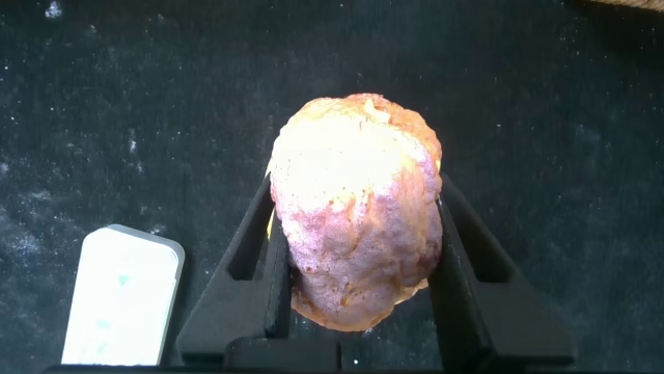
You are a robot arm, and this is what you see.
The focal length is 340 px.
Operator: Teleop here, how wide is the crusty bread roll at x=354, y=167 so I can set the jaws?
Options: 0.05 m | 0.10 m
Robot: 0.05 m
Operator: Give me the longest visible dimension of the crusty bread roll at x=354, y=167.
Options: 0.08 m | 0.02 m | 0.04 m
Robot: 0.08 m
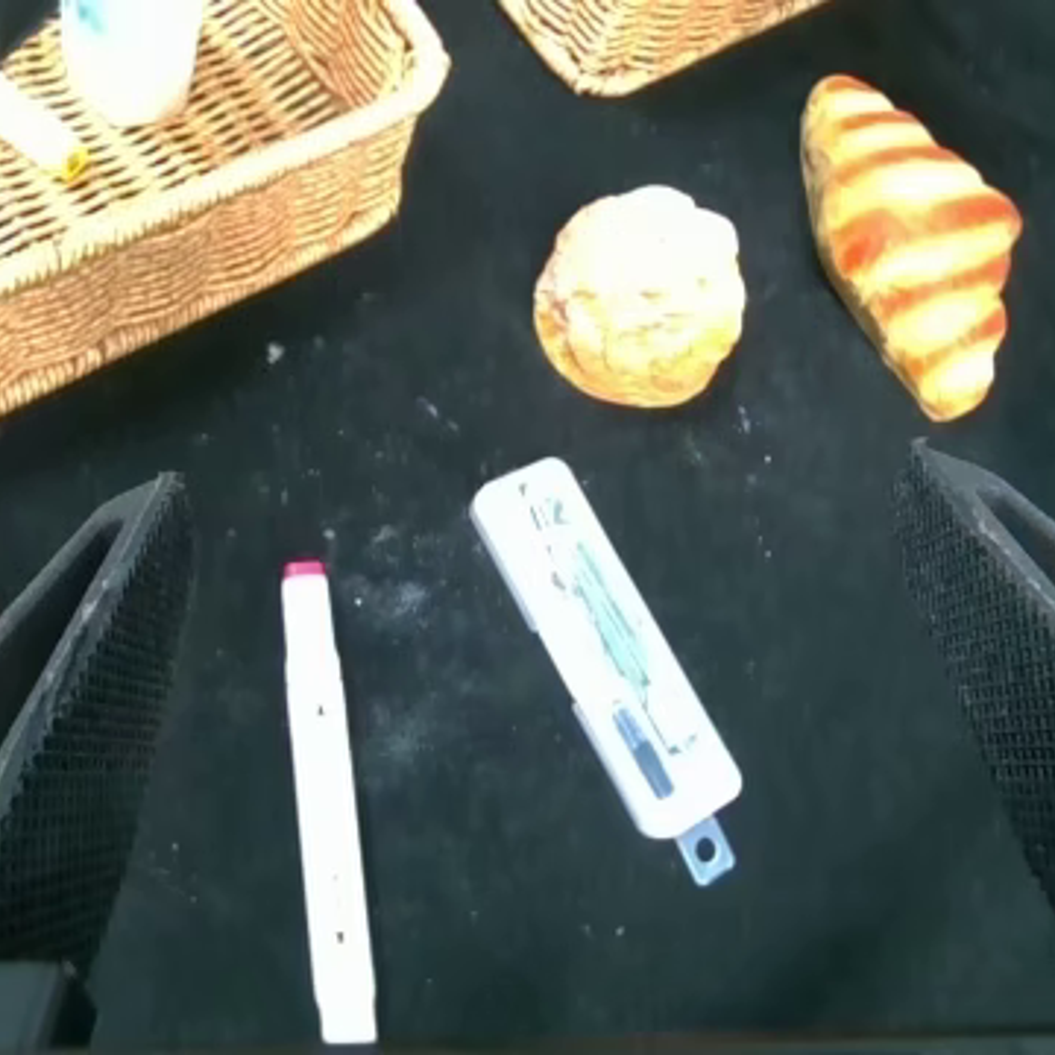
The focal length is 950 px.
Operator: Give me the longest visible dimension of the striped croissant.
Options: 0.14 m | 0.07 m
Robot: 0.14 m
